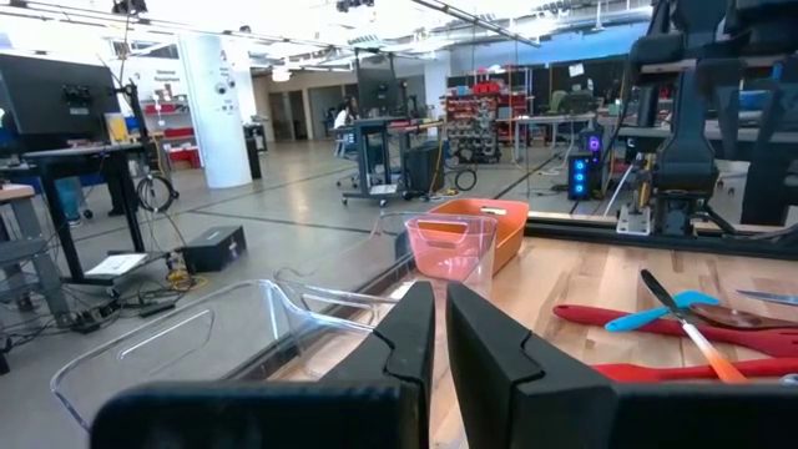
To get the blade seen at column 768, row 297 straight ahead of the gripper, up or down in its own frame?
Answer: Go down.
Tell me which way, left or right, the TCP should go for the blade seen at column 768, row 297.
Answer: It's right for the blade seen at column 768, row 297.
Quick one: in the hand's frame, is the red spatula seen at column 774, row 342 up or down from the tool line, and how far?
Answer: Go 133 mm down.
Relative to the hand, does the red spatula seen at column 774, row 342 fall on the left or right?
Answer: I'd say right.
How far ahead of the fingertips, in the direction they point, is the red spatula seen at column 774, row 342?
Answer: Estimated 164 mm.
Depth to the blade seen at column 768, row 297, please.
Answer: Approximately 369 mm.
